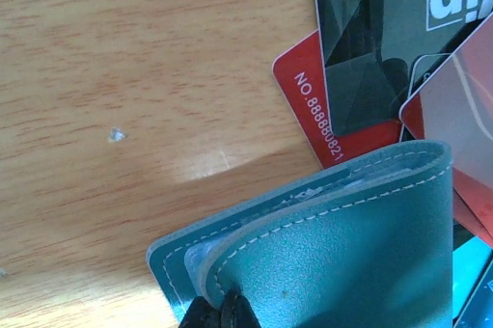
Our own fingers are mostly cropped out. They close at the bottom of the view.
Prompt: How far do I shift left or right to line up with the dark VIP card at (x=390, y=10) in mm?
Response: 39 to the right

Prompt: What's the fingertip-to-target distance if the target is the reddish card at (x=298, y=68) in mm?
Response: 64

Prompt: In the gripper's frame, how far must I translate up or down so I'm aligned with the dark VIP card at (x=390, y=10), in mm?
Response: 70 up

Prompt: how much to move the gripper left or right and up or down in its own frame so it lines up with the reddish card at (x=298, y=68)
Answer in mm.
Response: 18 to the right, 58 up

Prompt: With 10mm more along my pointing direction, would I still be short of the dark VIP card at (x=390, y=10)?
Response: Yes.

